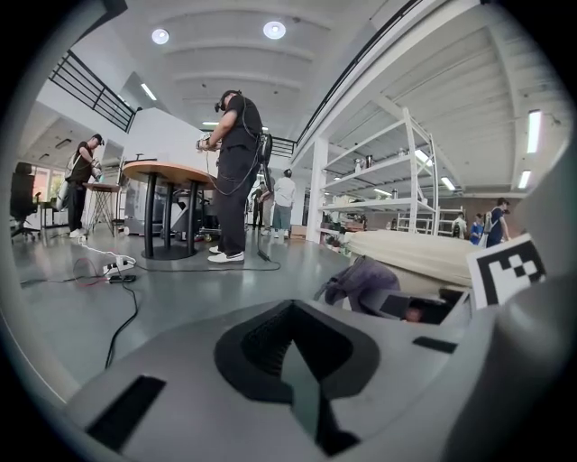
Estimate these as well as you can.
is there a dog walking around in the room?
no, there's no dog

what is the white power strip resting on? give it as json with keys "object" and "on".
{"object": "white power strip", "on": "floor"}

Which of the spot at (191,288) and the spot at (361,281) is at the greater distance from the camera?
The spot at (191,288)

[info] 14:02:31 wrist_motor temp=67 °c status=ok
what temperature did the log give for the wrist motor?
67 °c

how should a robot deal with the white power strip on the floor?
lift it gently by its casing and don't tug on the plugged-in cables.

